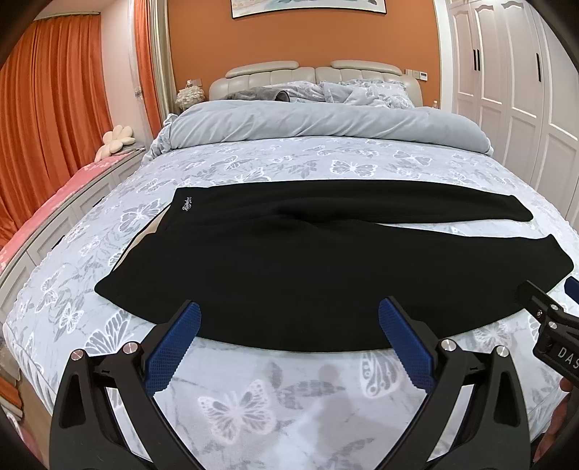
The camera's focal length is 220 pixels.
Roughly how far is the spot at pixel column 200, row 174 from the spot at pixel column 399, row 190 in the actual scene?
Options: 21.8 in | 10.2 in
21.8 in

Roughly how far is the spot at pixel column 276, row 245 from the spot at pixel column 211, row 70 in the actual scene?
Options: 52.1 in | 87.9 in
87.9 in

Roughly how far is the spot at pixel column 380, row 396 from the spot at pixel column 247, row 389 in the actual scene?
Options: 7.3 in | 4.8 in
4.8 in

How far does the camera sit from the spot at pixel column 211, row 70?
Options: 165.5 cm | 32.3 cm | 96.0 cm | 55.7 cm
165.5 cm

